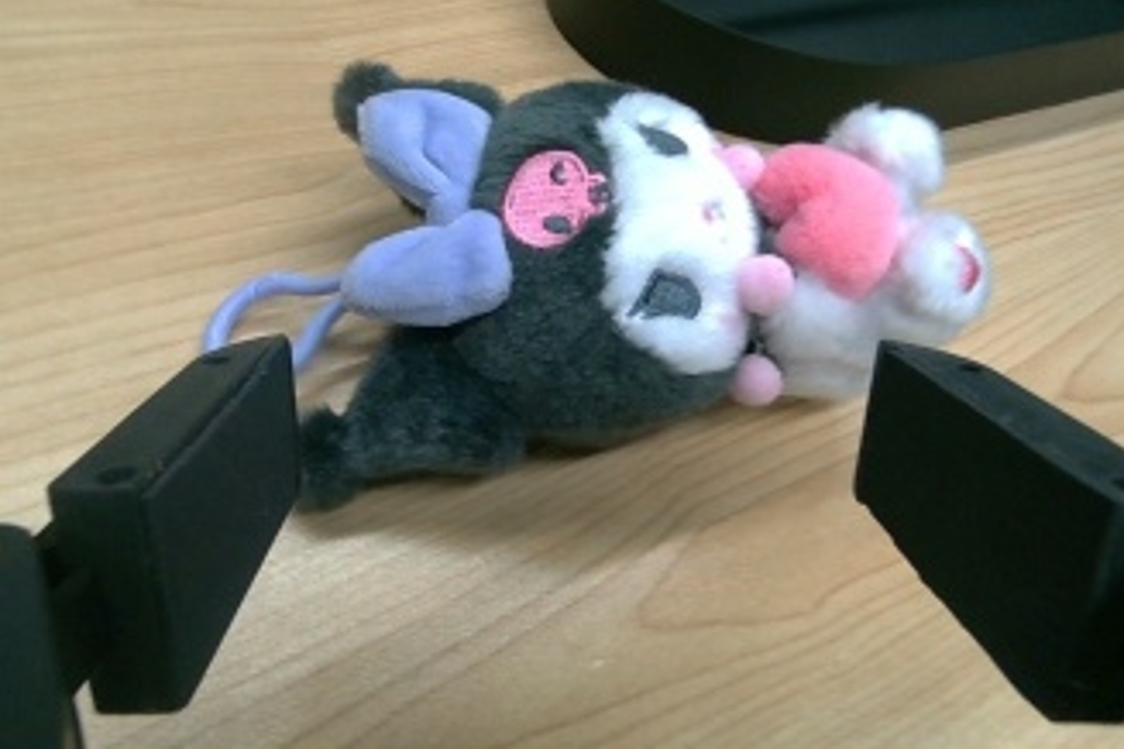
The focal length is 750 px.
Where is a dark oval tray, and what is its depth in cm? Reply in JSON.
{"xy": [971, 22], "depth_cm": 29.9}
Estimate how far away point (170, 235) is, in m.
0.172
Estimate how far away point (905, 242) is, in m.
0.130
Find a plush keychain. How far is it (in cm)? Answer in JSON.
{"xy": [586, 297], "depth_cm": 12.2}
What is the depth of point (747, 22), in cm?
27.1
